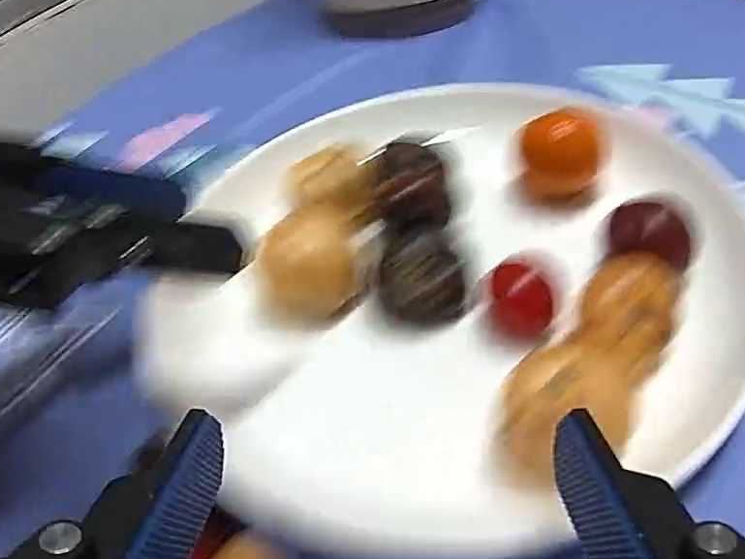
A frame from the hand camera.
If this photo were mirrored side-to-side, on which side of centre would the small red tomato seen at (521, 308) be: right or left?
=> left
Suppose the picture is rotated 270 degrees counterclockwise. Is the small red tomato seen at (521, 308) then in the bottom or top half?
=> bottom
